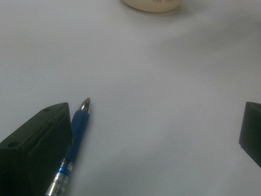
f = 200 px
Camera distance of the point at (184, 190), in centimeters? 12.8 cm
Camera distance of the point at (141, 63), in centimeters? 20.9 cm
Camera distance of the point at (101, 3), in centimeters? 29.4 cm
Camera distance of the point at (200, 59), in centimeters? 22.4 cm
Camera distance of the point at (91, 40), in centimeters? 23.0 cm
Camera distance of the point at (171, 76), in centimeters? 20.0 cm
